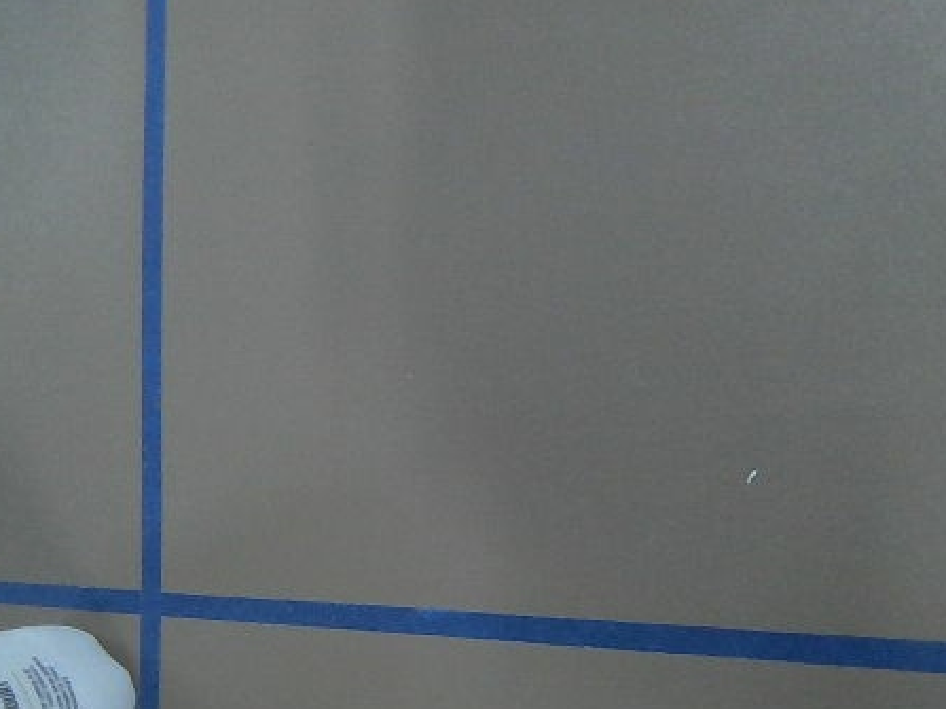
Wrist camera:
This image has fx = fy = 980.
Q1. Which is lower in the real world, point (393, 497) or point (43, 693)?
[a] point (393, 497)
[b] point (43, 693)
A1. a

